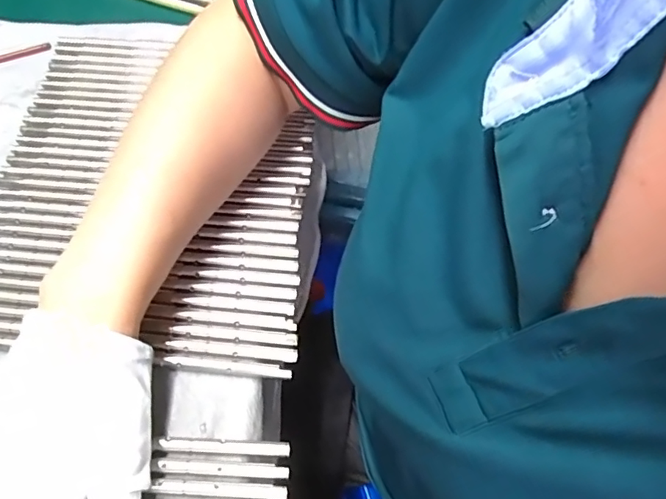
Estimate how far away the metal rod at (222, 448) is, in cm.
27.5
